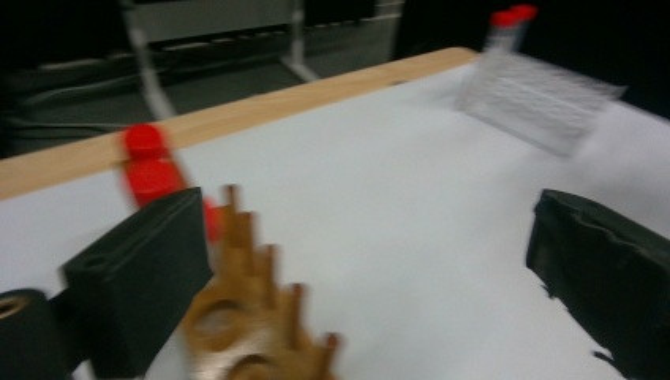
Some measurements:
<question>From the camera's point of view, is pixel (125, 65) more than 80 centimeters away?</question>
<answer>yes</answer>
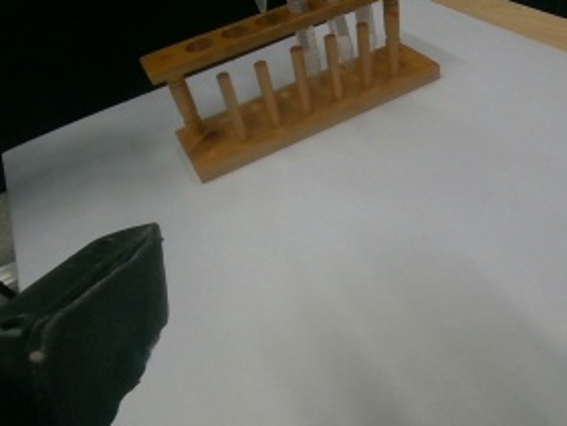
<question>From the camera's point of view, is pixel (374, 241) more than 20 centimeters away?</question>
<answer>yes</answer>
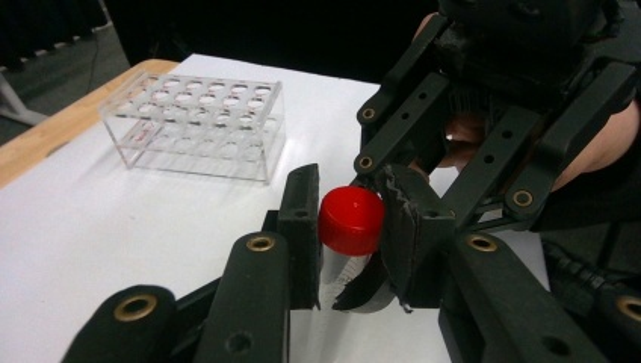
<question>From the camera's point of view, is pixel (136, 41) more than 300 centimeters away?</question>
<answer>no</answer>
